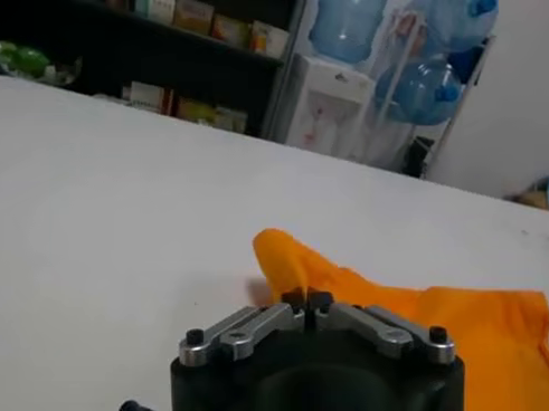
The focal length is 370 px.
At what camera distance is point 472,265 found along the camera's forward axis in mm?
443

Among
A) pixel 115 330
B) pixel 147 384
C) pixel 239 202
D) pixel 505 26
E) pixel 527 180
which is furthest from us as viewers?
pixel 527 180

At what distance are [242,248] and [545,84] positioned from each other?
2.29 m

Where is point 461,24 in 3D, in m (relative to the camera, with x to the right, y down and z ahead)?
(0.702, -0.681, 1.366)

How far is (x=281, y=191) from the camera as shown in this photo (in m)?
0.47

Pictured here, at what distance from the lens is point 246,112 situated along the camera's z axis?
1.78 m

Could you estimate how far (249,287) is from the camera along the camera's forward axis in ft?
0.97

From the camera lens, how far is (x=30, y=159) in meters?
0.37

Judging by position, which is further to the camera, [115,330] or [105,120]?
[105,120]

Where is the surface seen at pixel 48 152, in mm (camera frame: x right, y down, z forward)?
(-238, -56, 394)

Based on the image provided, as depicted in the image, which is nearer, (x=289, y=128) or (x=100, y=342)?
(x=100, y=342)

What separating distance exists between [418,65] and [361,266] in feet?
4.75

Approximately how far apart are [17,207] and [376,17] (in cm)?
148.5

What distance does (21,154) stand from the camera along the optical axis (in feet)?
1.23

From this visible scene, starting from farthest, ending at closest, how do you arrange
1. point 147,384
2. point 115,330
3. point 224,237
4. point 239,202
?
1. point 239,202
2. point 224,237
3. point 115,330
4. point 147,384

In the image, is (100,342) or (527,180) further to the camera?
(527,180)

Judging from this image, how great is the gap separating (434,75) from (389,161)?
1.977 ft

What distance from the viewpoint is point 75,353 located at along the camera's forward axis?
0.671ft

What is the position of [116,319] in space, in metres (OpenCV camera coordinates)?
(-0.099, 0.072, 0.232)

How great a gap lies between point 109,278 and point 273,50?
1.38m

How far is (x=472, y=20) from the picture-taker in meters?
1.35

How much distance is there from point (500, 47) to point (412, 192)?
1.68 meters

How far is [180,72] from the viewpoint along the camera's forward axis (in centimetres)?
168.2
